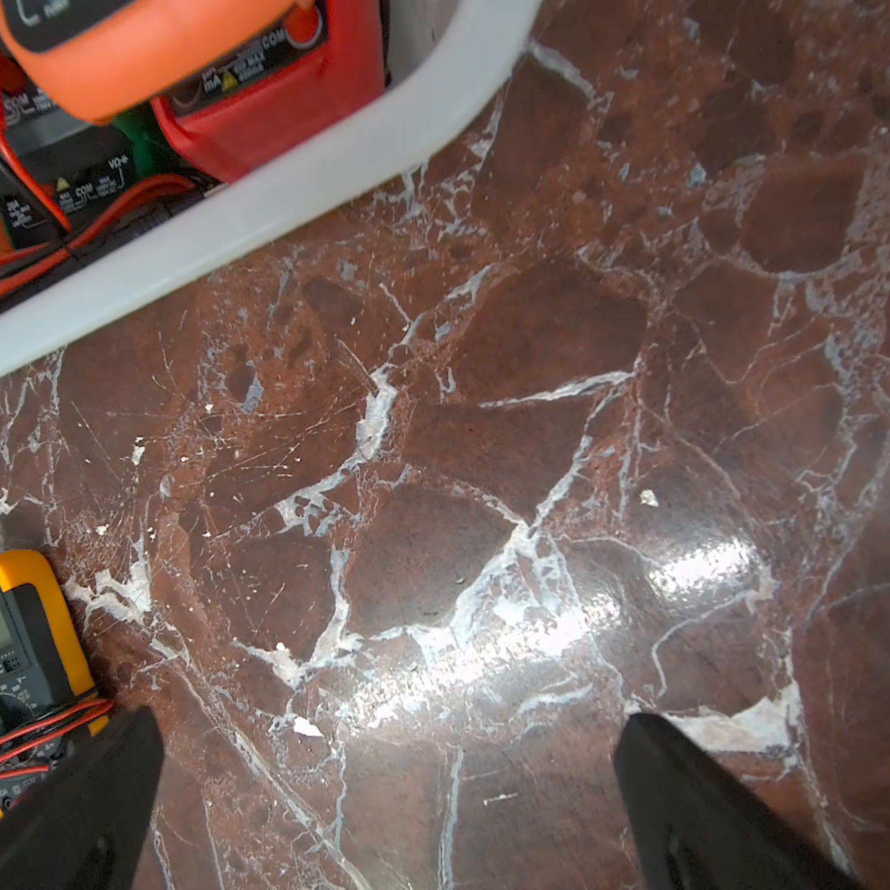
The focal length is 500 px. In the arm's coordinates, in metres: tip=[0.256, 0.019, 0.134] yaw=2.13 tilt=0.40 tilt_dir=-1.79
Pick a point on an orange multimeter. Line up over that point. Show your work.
Orange multimeter: at (101, 53)
Where the gripper would land: (474, 516)
Offset right in the image ≈ -0.071 m
Offset up in the image ≈ 0.124 m
Image right, in the arm's axes = (cos(yaw), sin(yaw)) = (cos(2.13), sin(2.13)) = (-0.531, 0.848)
Image up, in the arm's axes = (-sin(yaw), cos(yaw)) = (-0.848, -0.531)
Move = offset right · image right + offset up · image up = -0.071 · (-0.531, 0.848) + 0.124 · (-0.848, -0.531) = (-0.067, -0.126) m
Target = tip + move = (0.256, 0.019) + (-0.067, -0.126) = (0.189, -0.107) m
Length of the move = √((-0.067)² + (-0.126)²) = 0.143 m
Lined up to begin with (within 0.02 m)? 0.143 ≥ 0.02, so no
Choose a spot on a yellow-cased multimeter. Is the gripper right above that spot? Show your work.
Yellow-cased multimeter: at (3, 656)
Where the gripper would land: (474, 516)
Offset right in the image ≈ -0.243 m
Offset up in the image ≈ -0.086 m
Image right, in the arm's axes = (cos(yaw), sin(yaw)) = (cos(2.13), sin(2.13)) = (-0.531, 0.848)
Image up, in the arm's axes = (-sin(yaw), cos(yaw)) = (-0.848, -0.531)
Move = offset right · image right + offset up · image up = -0.243 · (-0.531, 0.848) + (-0.086) · (-0.848, -0.531) = (0.202, -0.160) m
Target = tip + move = (0.256, 0.019) + (0.202, -0.160) = (0.458, -0.141) m
Length of the move = √(0.202² + (-0.160)²) = 0.258 m
Lined up (within 0.02 m)? 0.258 ≥ 0.02, so no
